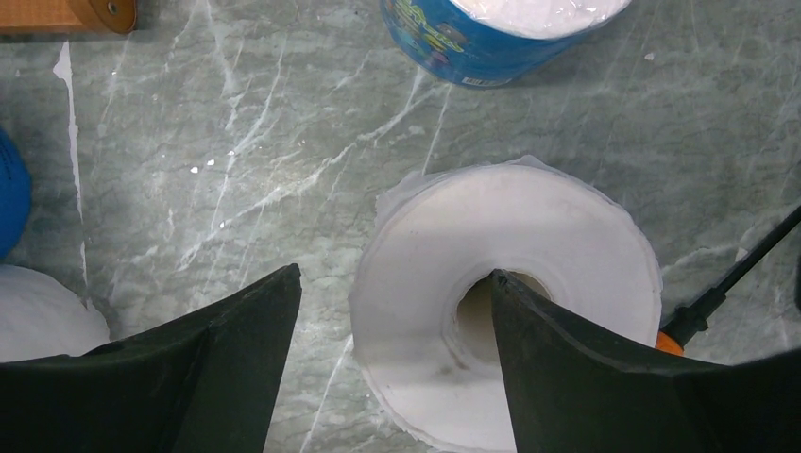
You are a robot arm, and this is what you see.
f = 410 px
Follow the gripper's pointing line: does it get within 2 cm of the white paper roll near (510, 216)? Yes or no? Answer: No
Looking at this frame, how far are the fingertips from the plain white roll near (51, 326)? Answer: That's about 20.4 cm.
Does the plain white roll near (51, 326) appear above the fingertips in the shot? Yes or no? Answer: No.
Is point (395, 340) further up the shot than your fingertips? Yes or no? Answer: No.
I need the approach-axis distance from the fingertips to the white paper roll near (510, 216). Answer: The white paper roll near (510, 216): 1.2 cm.
